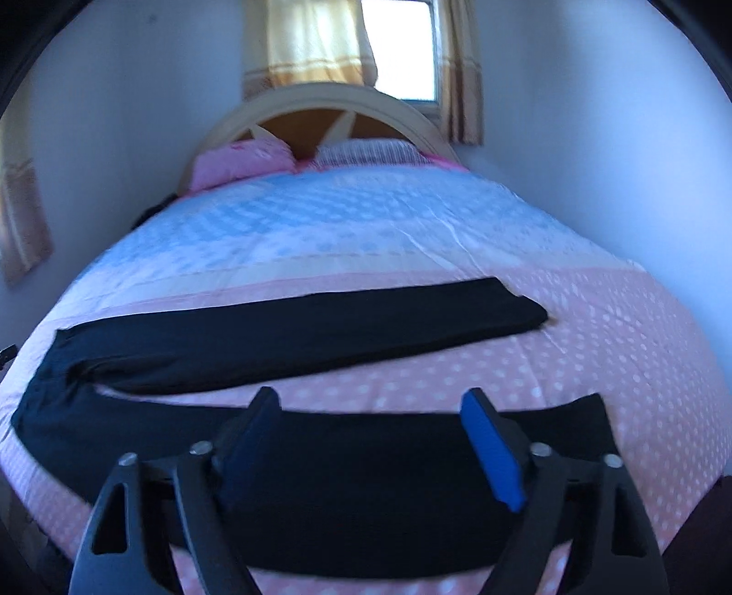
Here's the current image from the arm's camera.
Operator: Depth-wise, which is further back, the dotted bedspread at (594, 347) or the headboard at (320, 105)?
Robot: the headboard
Operator: What is the direct line distance between the dotted bedspread at (594, 347) and the headboard at (320, 105)?
Robot: approximately 1.810 meters
Operator: Depth ordering question: the spot at pixel (162, 191) in front of the spot at pixel (450, 438) relative to the camera? Reply YES or NO.
Robot: NO
Operator: how far is the spot at pixel (517, 414) from the spot at pixel (342, 426) in real life
Robot: approximately 0.144 meters
Operator: Please tell me whether the spot at pixel (342, 426) or the spot at pixel (313, 344) is farther from the camera.
Robot: the spot at pixel (313, 344)
